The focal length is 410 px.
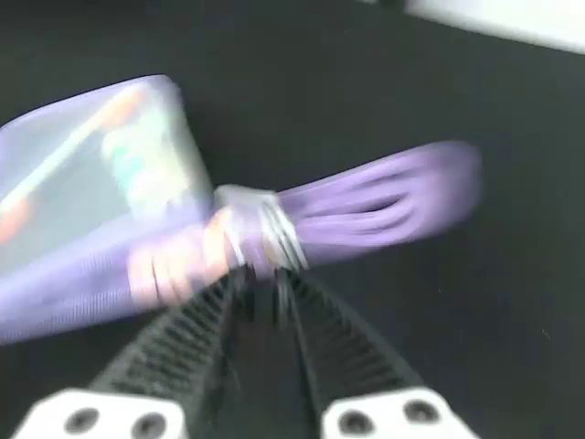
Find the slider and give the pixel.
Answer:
(251, 214)

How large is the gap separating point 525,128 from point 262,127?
25.8 centimetres

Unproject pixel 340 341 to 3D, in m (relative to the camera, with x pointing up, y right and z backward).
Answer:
(-0.031, 0.013, -0.101)

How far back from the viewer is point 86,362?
0.942ft

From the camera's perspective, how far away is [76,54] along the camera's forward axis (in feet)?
1.130

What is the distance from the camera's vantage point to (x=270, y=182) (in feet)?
1.145

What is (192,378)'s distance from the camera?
0.088m

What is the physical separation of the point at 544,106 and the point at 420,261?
0.215 meters

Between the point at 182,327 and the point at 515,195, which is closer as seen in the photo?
the point at 182,327

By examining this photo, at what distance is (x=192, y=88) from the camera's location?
356 mm

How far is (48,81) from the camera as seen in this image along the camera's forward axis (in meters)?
0.334

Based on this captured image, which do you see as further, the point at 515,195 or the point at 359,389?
the point at 515,195

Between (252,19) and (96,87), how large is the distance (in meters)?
0.151

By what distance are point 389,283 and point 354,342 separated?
0.258 m

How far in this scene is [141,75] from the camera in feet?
1.148

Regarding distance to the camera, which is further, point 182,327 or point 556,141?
point 556,141

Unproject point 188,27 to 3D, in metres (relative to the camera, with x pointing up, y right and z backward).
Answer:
(0.166, -0.087, -0.369)

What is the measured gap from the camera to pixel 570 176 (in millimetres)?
402

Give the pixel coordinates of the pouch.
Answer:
(101, 192)
